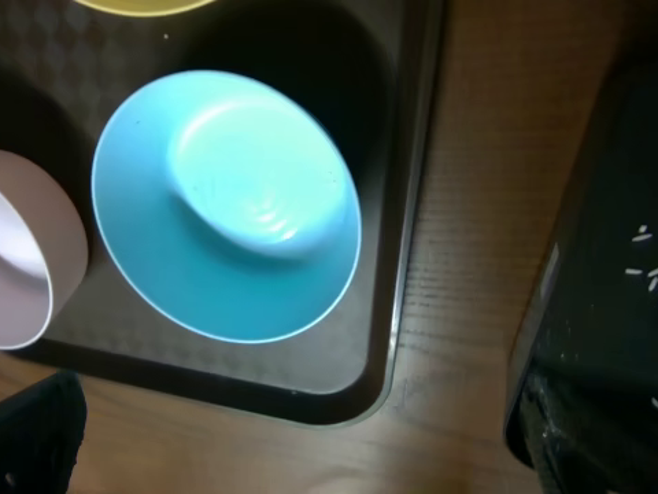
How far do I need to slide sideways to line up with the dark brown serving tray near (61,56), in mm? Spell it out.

left one hundred eighteen millimetres

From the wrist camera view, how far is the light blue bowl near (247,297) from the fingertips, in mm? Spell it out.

one hundred thirty-four millimetres

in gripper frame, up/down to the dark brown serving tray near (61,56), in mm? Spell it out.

up sixty-five millimetres

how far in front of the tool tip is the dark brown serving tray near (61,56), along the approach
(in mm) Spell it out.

one hundred sixty-nine millimetres

